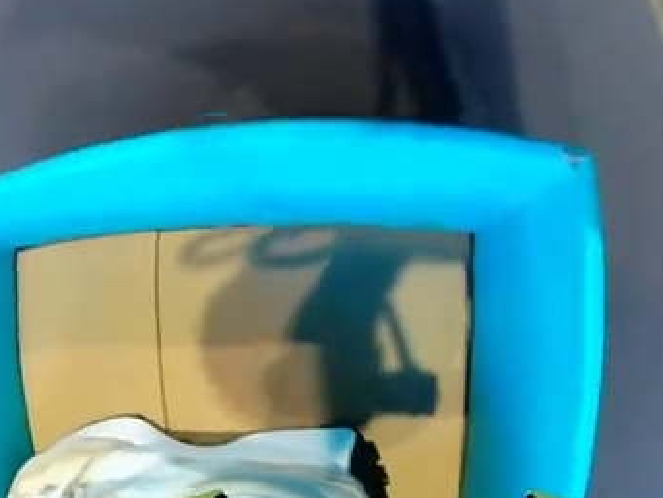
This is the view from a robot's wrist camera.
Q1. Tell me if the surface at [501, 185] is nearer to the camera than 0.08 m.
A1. no

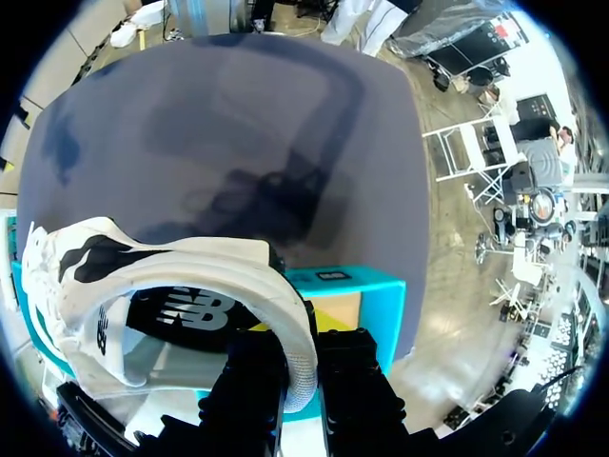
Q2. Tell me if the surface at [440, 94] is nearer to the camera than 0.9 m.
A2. no

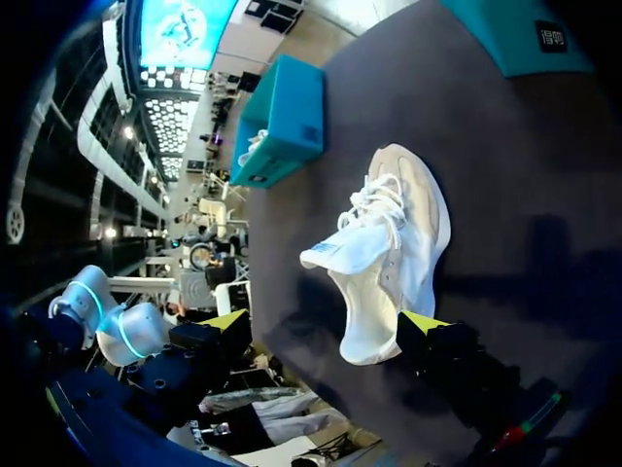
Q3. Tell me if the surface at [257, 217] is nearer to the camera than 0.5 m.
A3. no

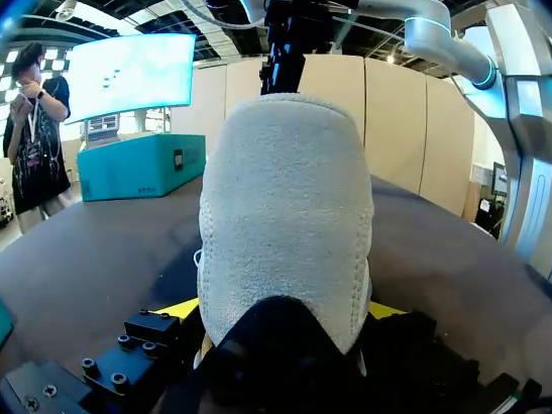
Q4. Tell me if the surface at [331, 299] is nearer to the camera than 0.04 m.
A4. no

